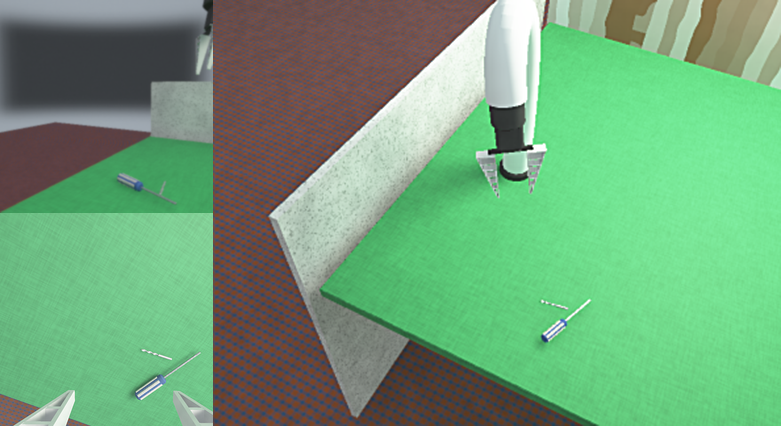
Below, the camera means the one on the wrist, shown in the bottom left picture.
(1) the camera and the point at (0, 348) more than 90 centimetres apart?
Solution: nope
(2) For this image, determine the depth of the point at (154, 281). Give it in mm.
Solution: 355 millimetres
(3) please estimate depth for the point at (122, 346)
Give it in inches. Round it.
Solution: 15 inches
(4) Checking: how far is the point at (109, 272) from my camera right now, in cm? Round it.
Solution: 35 centimetres
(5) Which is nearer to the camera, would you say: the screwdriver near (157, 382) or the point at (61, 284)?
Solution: the point at (61, 284)
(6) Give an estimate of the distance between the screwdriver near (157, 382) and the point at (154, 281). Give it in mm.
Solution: 188 millimetres
